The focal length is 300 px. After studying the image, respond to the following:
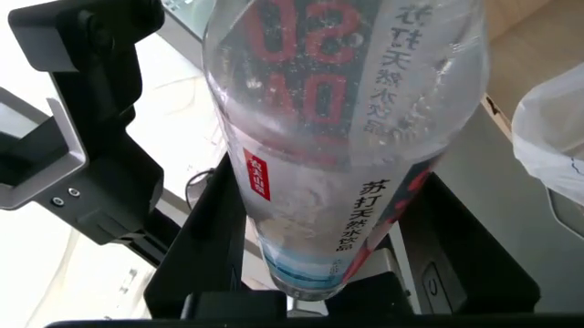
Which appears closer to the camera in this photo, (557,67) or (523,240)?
(557,67)

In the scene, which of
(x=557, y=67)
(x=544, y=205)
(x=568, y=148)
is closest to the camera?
(x=568, y=148)

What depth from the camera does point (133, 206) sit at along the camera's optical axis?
0.188 m

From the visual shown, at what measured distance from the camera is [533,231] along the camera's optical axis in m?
1.156

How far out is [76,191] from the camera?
17.6cm

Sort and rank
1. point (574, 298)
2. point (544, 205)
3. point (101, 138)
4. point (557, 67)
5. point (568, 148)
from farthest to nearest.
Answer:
point (544, 205) → point (574, 298) → point (557, 67) → point (568, 148) → point (101, 138)

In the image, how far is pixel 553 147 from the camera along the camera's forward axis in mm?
506

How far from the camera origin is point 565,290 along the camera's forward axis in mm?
976

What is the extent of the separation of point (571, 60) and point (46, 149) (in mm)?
937

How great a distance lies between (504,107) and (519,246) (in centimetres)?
76.0

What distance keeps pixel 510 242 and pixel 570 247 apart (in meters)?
0.179

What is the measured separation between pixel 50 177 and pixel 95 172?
2.5 cm

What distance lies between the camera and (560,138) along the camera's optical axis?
19.90 inches

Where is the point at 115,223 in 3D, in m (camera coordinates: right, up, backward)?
(-0.111, -0.039, -0.191)

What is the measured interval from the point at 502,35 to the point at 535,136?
45.5 centimetres

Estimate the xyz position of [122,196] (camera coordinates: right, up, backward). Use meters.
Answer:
(-0.102, -0.021, -0.184)

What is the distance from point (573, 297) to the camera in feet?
3.112

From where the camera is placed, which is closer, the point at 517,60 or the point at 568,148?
the point at 568,148

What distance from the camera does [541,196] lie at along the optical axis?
1.195 m

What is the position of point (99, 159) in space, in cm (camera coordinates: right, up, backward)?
(-11.0, 0.2, -17.3)

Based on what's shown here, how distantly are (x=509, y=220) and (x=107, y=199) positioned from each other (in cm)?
151.0

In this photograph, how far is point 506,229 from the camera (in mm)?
1223
